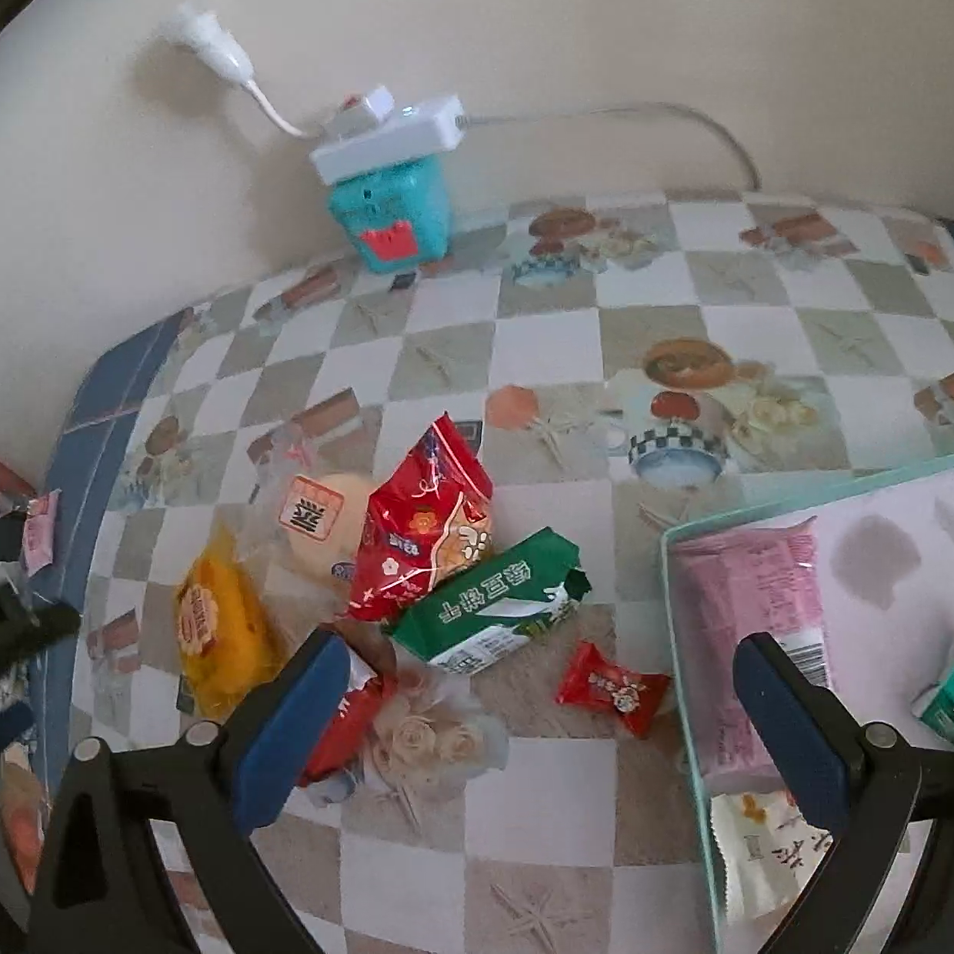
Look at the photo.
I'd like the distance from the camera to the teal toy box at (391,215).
29.3 centimeters
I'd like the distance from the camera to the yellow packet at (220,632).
18.9 centimeters
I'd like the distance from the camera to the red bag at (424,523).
18.1 centimeters
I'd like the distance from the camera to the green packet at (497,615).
17.4 centimeters
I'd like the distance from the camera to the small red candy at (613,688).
17.8 centimeters
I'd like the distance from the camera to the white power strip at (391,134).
24.2 centimeters
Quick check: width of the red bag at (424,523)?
4.7 centimeters
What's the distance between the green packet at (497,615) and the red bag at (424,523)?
4.5 centimeters
